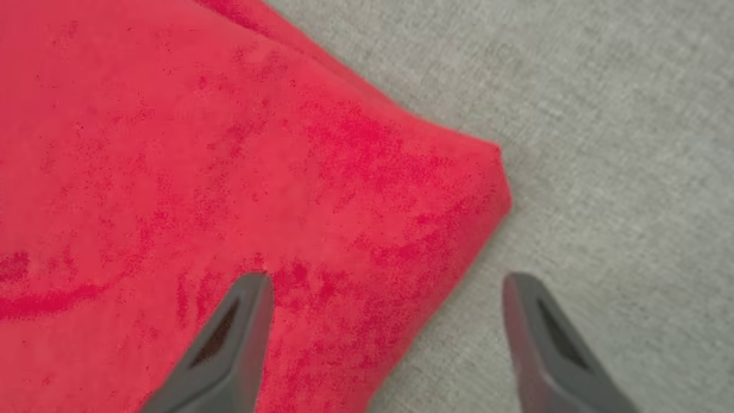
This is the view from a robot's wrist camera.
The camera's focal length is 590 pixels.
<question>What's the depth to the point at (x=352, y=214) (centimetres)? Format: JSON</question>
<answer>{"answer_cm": 16.1}</answer>
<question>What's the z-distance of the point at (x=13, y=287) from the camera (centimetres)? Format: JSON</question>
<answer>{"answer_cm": 17.2}</answer>
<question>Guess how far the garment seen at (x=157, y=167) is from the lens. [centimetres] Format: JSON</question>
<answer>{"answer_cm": 17.1}</answer>
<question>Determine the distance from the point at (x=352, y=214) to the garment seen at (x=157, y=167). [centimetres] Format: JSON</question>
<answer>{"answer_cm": 5.9}</answer>
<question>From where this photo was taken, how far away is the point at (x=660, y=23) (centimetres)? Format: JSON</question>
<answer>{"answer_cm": 18.1}</answer>
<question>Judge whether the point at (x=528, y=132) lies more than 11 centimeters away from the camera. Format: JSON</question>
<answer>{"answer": true}</answer>
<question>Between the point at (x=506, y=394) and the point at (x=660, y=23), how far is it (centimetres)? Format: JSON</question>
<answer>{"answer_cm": 12.2}</answer>
